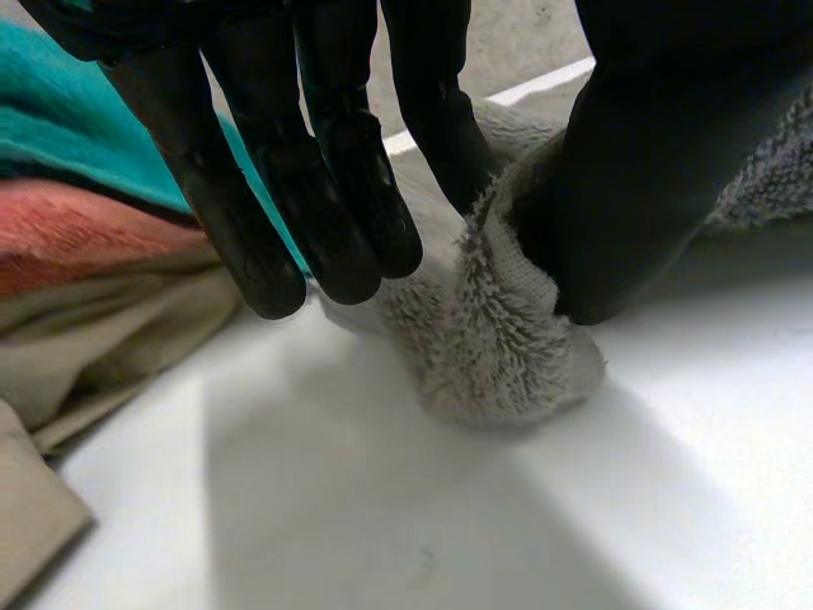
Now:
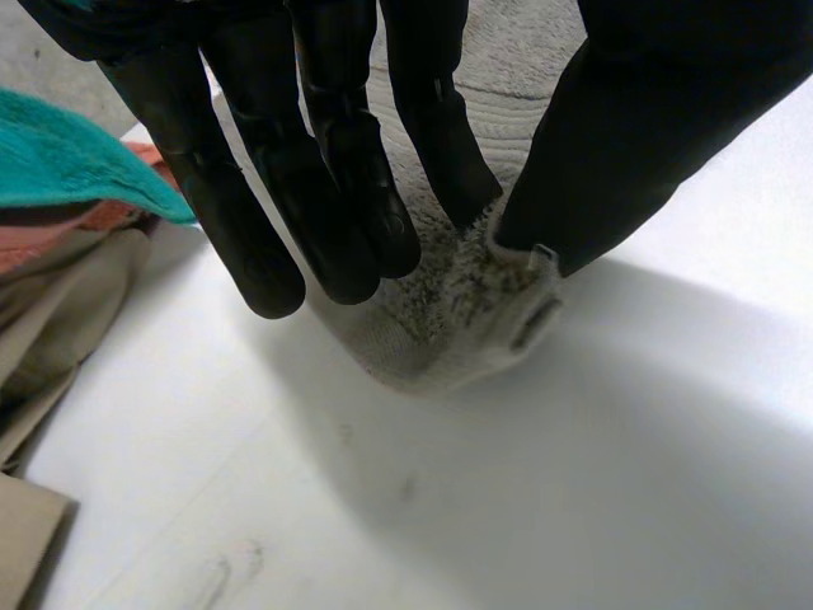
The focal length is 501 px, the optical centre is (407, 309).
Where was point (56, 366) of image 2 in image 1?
[136, 367]
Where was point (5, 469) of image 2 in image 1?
[46, 454]
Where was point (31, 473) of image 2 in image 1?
[67, 471]
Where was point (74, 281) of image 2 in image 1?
[188, 290]
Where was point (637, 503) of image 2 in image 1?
out of view
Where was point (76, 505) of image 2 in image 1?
[96, 523]
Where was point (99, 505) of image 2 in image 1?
[116, 534]
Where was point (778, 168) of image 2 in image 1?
out of view
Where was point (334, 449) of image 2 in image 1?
[407, 578]
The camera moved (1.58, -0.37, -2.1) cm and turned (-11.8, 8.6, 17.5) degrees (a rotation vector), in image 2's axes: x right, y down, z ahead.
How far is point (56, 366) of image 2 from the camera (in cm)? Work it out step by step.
In image 1: (136, 367)
Lens distortion: small
Corrected for the turn = (136, 367) rotated by (11.8, -8.6, -17.5) degrees = (55, 362)
Parallax in y = 362 − 366 = -4 px, too small to triangulate
Depth ≈ 21.0 cm
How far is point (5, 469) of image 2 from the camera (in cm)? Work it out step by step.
In image 1: (46, 454)
Lens distortion: small
Corrected for the turn = (46, 454) rotated by (11.8, -8.6, -17.5) degrees = (-2, 476)
Parallax in x = -2 − 5 = -7 px, too small to triangulate
Depth ≈ 18.4 cm
